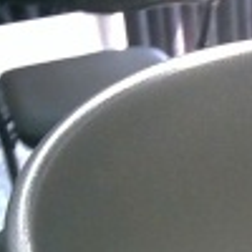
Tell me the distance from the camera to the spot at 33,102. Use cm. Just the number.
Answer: 116
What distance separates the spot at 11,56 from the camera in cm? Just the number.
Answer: 179
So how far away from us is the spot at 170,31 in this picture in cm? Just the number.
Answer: 208
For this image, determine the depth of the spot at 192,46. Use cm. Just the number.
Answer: 210
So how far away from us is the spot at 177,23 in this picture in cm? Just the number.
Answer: 207
